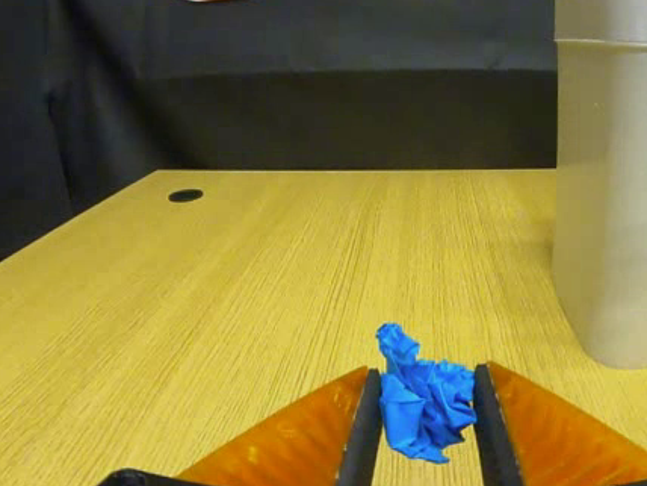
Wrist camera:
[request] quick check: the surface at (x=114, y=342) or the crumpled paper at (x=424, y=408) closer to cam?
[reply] the crumpled paper at (x=424, y=408)
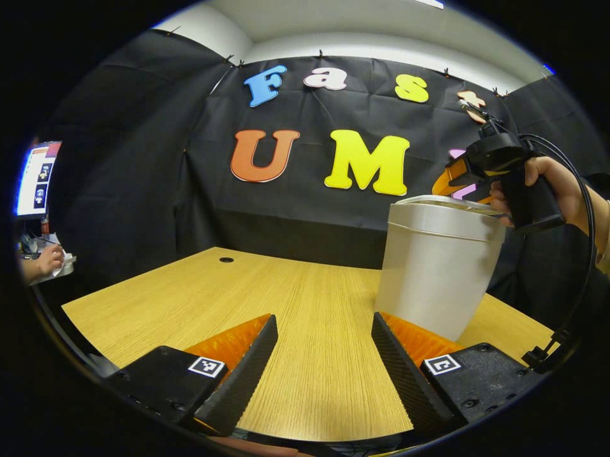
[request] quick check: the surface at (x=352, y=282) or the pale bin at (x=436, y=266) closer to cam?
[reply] the pale bin at (x=436, y=266)
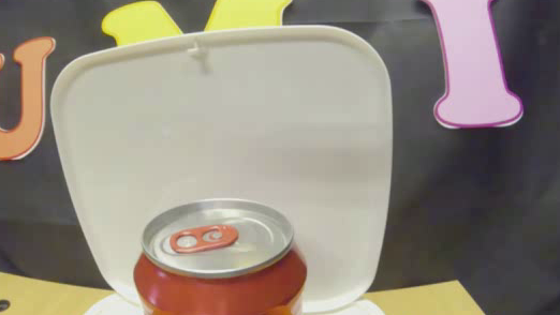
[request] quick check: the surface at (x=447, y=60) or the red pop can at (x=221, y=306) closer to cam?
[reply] the red pop can at (x=221, y=306)
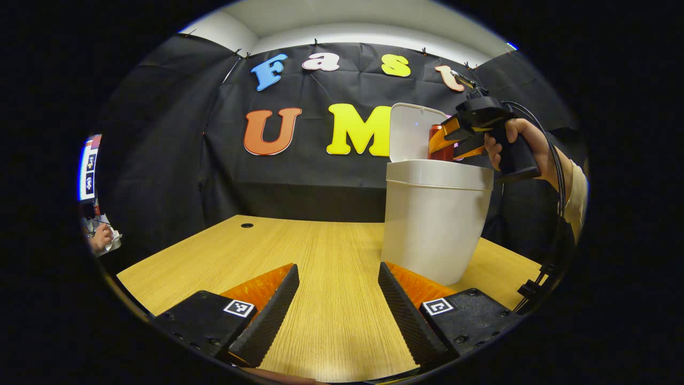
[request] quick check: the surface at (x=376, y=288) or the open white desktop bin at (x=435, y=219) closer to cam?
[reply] the open white desktop bin at (x=435, y=219)
